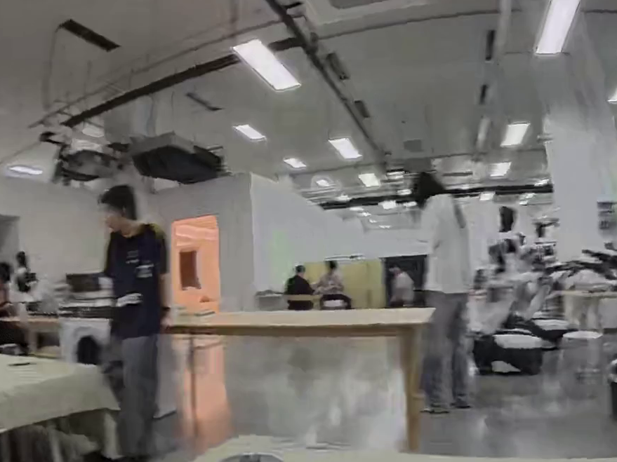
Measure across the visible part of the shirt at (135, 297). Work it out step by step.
Physical size: about 57.8 cm
Endpoints: (135, 233), (135, 336)
Size in pixels = 336 - 233 = 103 px
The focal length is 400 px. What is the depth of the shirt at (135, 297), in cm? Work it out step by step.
Distance from the camera = focal length * physical size / size in pixels = 400 * 57.8 / 103 = 224.5 cm
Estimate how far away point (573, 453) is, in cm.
151.2
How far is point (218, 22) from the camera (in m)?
5.419
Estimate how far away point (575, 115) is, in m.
4.126
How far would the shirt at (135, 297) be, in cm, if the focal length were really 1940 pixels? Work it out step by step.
Distance from the camera = focal length * physical size / size in pixels = 1940 * 57.8 / 103 = 1088.7 cm
